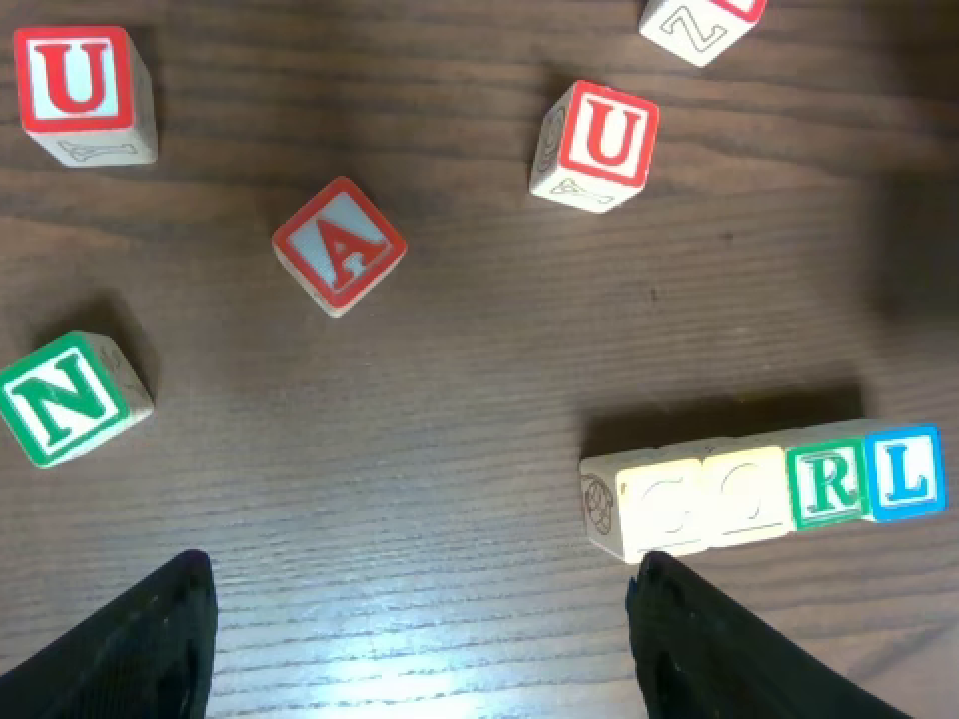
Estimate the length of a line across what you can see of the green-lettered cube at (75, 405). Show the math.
Physical span ≈ 3.1 cm
Edges: (40, 350), (100, 444)
Apparent span = √((100 - 40)² + (444 - 350)²) = 112 px
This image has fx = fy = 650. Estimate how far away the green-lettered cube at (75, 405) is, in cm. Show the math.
Depth = focal length · physical span / apparent span = 650 · 3.1 / 112 = 18.0 cm
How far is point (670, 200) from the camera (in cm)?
24.2
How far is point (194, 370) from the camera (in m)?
0.21
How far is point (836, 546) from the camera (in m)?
0.25
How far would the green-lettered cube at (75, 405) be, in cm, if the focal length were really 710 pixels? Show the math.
Depth = focal length · physical span / apparent span = 710 · 3.1 / 112 = 19.7 cm
